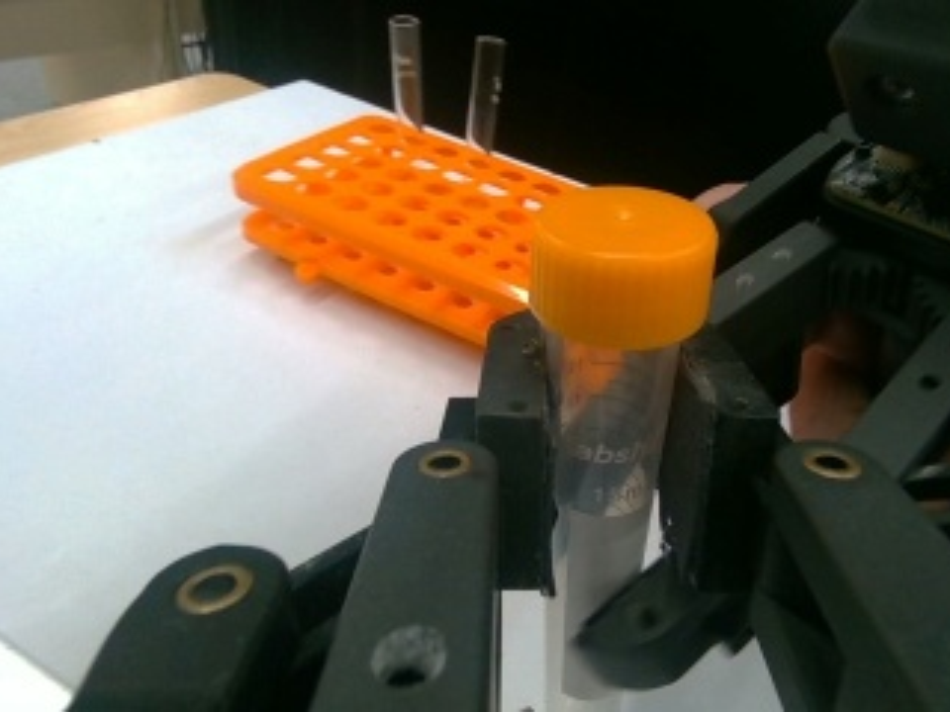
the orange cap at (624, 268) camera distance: 7.6 centimetres
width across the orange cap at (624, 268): 2.2 centimetres
